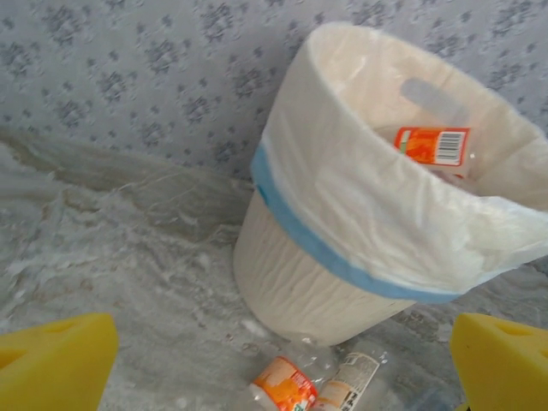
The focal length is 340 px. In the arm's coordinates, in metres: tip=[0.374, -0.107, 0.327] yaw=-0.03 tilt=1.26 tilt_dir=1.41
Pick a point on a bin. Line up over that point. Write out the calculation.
Bin: at (300, 283)
Spot straight below the gripper: below the picture
Error right in the picture ≈ 0.089 m
Error up in the picture ≈ 0.141 m
Picture right, in the arm's axes = (cos(yaw), sin(yaw)) = (cos(-0.03), sin(-0.03)) = (1.000, -0.030)
Picture up, in the arm's axes = (-sin(yaw), cos(yaw)) = (0.030, 1.000)
Move = error right * picture right + error up * picture up = 0.089 * (1.000, -0.030) + 0.141 * (0.030, 1.000) = (0.093, 0.138) m
Goal = tip + move = (0.374, -0.107) + (0.093, 0.138) = (0.467, 0.031) m
Distance to move = sqrt(0.093^2 + 0.138^2) = 0.166 m
Already lined up (within 0.02 m)? 0.166 >= 0.02, so no
